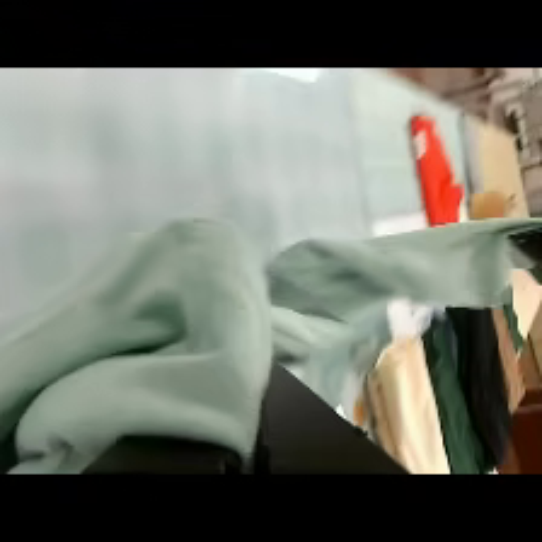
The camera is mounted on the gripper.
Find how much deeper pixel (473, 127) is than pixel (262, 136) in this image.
37.8 in
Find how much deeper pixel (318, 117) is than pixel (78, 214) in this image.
13.8 in
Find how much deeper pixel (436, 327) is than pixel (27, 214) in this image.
26.5 in
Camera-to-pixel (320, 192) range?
29.1 in
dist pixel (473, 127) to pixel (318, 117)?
39.5 in
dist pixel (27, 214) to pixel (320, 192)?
17.2 in
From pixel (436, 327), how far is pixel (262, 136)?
22.8 in
